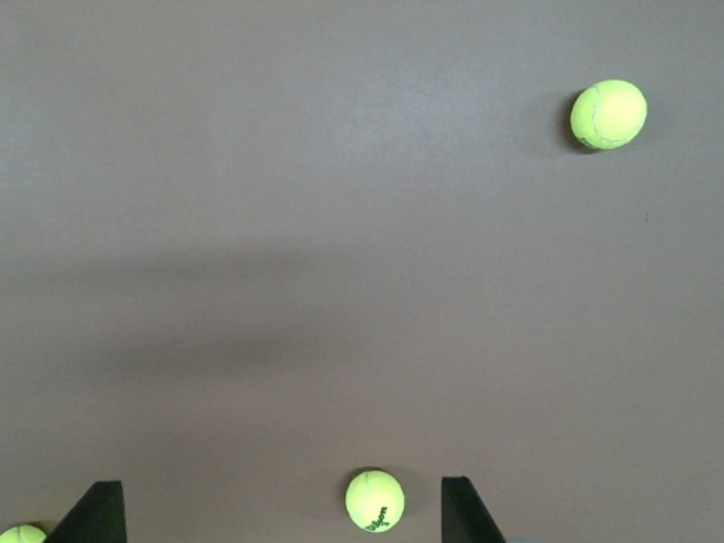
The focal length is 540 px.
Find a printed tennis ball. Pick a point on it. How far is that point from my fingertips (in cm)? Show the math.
Where the fingertips would meet: at (284, 486), depth ≈ 16.4 cm
Printed tennis ball: at (609, 114), depth ≈ 50.8 cm
Forward = object depth − fingertip depth = 50.8 − 16.4 = 34.4 cm
Right of the fingertips ≈ 28.6 cm
Down from the fingertips ≈ -22.7 cm
Total distance = √(forward² + right² + down²) = √(34.4² + 28.6² + (-22.7)²) = 50.2 cm
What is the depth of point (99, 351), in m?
0.638
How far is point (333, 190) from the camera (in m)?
0.590
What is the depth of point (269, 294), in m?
0.617
